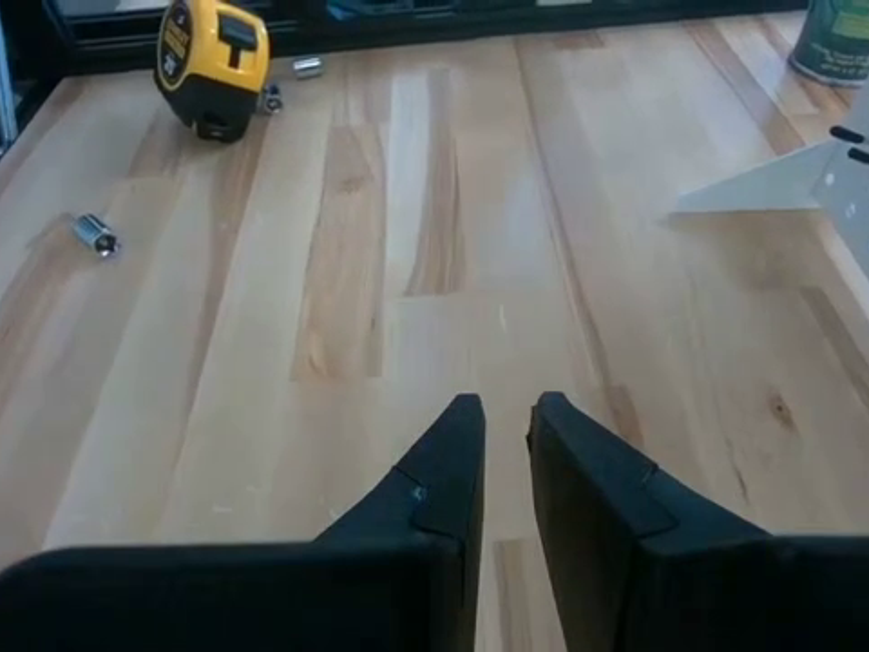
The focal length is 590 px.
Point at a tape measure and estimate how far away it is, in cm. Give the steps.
Pixel: (212, 35)
Edges: (158, 61), (265, 78)
Size in pixels = sqrt((265 - 158)^2 + (78 - 61)^2) = 108 px
True size ≈ 7.1 cm
Depth = focal length * true size / size in pixels = 590 * 7.1 / 108 = 38.8 cm
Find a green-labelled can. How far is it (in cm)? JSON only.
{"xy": [848, 29], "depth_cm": 38.3}
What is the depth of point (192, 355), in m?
0.287
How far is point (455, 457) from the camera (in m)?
0.078
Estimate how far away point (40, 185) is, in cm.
38.5
